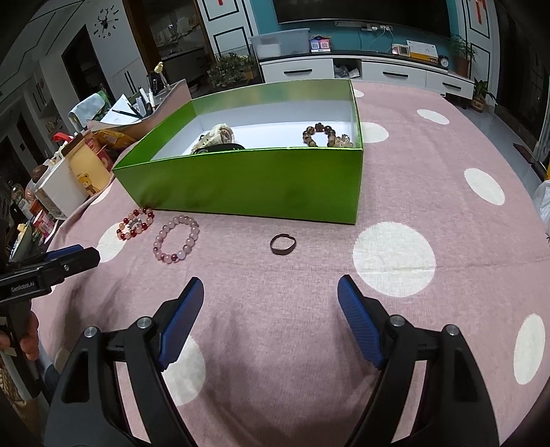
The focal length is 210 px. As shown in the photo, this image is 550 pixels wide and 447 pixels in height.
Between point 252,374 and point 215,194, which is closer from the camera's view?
point 252,374

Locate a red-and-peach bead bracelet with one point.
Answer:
(135, 223)

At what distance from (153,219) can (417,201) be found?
0.297 m

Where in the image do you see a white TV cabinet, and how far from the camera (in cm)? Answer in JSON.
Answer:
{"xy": [361, 70], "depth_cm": 128.1}

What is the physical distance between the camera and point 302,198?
0.163m

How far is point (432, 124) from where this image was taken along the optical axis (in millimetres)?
257

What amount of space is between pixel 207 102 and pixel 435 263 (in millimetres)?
389

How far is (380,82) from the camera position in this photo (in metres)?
1.291

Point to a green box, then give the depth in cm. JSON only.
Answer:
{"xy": [247, 182], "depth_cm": 16.4}

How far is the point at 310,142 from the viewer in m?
0.250

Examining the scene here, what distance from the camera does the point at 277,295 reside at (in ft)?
0.483

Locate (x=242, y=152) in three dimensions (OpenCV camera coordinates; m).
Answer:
(-0.021, -0.049, 0.141)

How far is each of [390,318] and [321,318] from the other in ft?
0.216

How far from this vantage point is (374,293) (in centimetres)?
13.1

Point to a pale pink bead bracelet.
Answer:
[176, 239]

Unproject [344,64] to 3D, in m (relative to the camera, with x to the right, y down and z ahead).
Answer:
(0.613, -1.334, 1.335)

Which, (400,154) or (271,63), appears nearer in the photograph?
(400,154)

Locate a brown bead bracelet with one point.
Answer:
[324,134]

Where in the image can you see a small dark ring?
(283, 244)

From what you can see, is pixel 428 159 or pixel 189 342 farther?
pixel 428 159

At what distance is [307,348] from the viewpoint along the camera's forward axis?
0.118 m

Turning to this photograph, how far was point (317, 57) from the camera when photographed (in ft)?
4.151

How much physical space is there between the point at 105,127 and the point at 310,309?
21.03 inches
